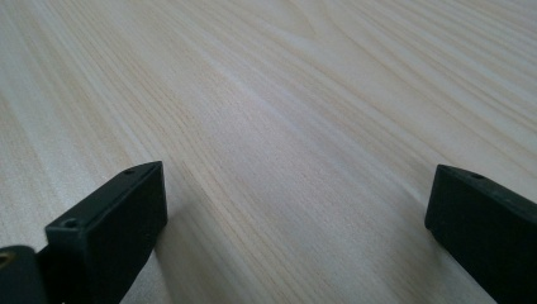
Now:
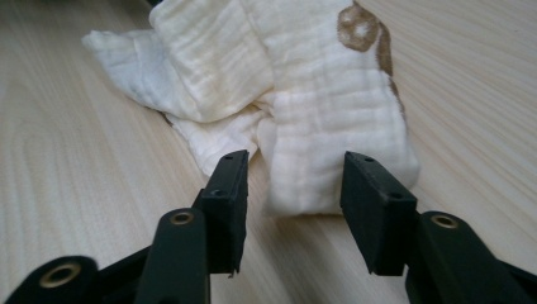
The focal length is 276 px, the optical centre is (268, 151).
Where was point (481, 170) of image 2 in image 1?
[447, 85]
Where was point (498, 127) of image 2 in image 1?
[463, 39]
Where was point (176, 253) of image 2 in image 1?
on the gripper
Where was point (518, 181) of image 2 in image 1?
[485, 93]
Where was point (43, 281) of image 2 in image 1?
on the gripper
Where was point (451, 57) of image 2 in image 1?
out of view
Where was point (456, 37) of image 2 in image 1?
out of view
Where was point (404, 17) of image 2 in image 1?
out of view
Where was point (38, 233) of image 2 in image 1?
out of view
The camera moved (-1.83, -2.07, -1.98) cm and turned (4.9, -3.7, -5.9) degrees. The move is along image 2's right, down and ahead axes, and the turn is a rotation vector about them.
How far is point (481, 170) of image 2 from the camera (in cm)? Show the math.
In image 1: (447, 85)
Lens distortion: small
With the camera's turn undone = (447, 85) rotated by (-4.9, 3.7, 5.9) degrees = (476, 127)
Shift in y = 127 - 170 = -43 px
Pixels from centre = 127 - 151 = -24 px
Depth = (focal length * move down - pixels from centre * move ahead) / shift = (276 * (-2.07) - (-24) * (-1.98)) / (-43) = (-571.32 - 47.52) / (-43) = -618.84 / (-43) = 14.4 cm
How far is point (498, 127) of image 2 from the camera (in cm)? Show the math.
In image 1: (463, 39)
Lens distortion: small
With the camera's turn undone = (463, 39) rotated by (-4.9, 3.7, 5.9) degrees = (495, 82)
Shift in y = 82 - 127 = -45 px
Pixels from centre = 82 - 151 = -69 px
Depth = (focal length * move down - pixels from centre * move ahead) / shift = (276 * (-2.07) - (-69) * (-1.98)) / (-45) = (-571.32 - 136.62) / (-45) = -707.94 / (-45) = 15.7 cm
